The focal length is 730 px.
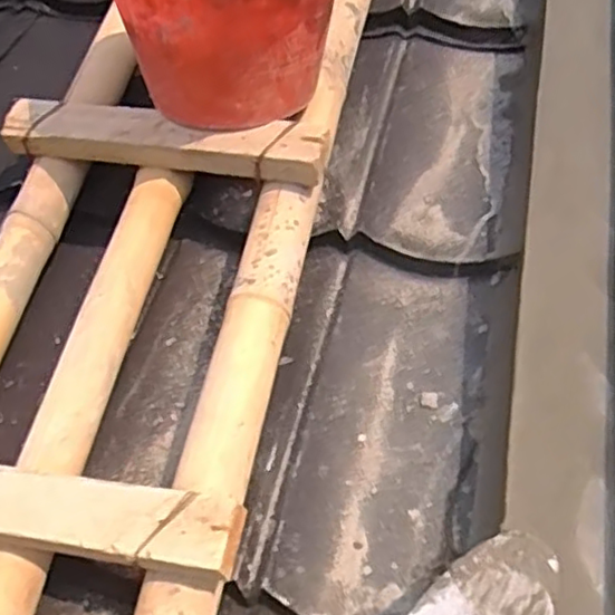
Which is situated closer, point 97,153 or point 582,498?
point 582,498

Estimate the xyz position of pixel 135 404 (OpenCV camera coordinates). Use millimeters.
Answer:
(-172, 97, 719)

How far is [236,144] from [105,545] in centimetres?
41.4

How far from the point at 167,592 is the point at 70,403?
191 millimetres

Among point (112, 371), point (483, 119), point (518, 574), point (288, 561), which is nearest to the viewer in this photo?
point (518, 574)

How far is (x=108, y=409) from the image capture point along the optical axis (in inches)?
28.04

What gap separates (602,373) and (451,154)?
34.2 centimetres

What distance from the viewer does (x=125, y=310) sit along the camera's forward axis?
70.4cm

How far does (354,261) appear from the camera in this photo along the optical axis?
0.796 m

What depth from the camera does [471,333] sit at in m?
0.748

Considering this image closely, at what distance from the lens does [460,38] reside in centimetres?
96.8

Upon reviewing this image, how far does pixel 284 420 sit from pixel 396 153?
360 mm

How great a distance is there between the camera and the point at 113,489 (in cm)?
56.8

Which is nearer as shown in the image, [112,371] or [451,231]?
[112,371]

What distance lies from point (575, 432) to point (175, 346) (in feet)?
1.288

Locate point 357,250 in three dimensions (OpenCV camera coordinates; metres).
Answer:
(0.054, -0.062, 0.799)

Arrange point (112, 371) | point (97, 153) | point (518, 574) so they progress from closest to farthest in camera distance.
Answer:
1. point (518, 574)
2. point (112, 371)
3. point (97, 153)

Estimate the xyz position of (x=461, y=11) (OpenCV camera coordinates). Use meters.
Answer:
(0.202, -0.389, 0.966)

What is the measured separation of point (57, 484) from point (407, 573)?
29.7cm

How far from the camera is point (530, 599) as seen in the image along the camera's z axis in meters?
0.538

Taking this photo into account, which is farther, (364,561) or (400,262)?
(400,262)

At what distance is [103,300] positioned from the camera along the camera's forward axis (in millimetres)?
701

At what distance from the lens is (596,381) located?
62.8 centimetres
